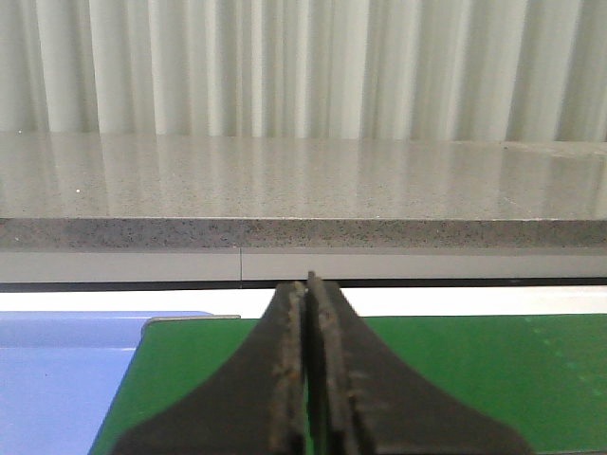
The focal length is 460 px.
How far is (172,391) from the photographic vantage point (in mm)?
311

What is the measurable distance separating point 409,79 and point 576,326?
721 millimetres

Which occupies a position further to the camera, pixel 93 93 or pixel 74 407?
pixel 93 93

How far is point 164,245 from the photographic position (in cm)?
56.4

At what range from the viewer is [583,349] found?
366 mm

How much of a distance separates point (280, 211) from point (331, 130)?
1.704 feet

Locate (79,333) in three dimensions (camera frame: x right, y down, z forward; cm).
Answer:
(-21.8, 12.3, 45.5)

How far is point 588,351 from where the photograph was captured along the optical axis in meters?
0.364

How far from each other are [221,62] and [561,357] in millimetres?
871

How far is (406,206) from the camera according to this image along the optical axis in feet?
2.042

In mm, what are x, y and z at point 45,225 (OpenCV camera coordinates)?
(-299, 22, 542)

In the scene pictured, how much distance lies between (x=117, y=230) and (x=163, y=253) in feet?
0.198

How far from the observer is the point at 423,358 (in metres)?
0.351

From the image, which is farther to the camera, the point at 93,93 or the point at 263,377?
the point at 93,93

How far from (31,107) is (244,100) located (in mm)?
466

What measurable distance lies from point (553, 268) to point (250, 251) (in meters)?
0.403

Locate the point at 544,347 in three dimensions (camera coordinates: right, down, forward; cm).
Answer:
(18.9, 11.1, 36.9)

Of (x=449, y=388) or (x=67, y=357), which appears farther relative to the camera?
(x=67, y=357)

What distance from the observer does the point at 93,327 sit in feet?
1.496

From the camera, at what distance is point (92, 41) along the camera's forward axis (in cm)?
99.2

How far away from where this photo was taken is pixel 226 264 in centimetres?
58.9

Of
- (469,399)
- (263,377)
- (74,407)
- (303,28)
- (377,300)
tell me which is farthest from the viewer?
(303,28)

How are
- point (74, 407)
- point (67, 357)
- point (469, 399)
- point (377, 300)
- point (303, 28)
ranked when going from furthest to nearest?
point (303, 28), point (377, 300), point (67, 357), point (74, 407), point (469, 399)
